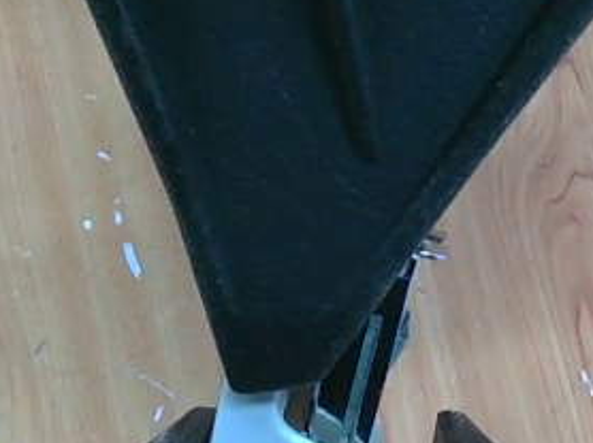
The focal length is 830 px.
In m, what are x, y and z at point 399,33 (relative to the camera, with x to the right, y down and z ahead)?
(0.010, -0.019, 0.085)

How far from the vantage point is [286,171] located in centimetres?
9.5

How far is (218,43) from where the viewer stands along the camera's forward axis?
88 millimetres

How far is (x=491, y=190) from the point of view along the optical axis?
263 mm

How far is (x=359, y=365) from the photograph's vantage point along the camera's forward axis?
11.9 centimetres

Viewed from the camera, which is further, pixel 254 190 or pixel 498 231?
pixel 498 231

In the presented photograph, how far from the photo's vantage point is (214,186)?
96 mm

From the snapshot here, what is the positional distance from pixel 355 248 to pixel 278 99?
0.020 meters

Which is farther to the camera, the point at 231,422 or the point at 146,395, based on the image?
the point at 146,395

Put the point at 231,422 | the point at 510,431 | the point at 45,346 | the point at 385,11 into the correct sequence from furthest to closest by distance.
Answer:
1. the point at 510,431
2. the point at 45,346
3. the point at 231,422
4. the point at 385,11

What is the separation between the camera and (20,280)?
7.71 inches

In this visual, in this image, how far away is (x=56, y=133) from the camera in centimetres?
20.8

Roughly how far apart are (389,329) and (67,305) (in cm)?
10.4

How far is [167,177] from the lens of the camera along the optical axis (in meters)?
0.096

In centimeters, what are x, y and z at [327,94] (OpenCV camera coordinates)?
(0.3, -1.3, 9.0)

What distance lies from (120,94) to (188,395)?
0.254 ft

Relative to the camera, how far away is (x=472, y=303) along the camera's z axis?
9.84 inches

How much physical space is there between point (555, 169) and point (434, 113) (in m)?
0.202

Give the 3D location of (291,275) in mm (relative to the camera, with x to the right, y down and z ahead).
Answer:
(-1, 7, 100)

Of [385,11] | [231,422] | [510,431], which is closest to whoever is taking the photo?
[385,11]

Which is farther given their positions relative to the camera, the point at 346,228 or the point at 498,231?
the point at 498,231

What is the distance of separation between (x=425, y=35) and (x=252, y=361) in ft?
0.150
